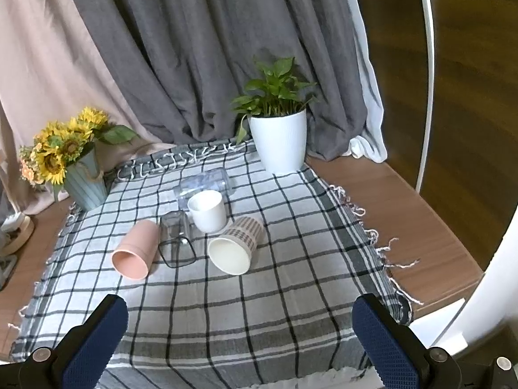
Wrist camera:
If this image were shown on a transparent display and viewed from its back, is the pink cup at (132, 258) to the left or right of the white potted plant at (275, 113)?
right
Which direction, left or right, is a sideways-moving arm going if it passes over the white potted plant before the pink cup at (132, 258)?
left
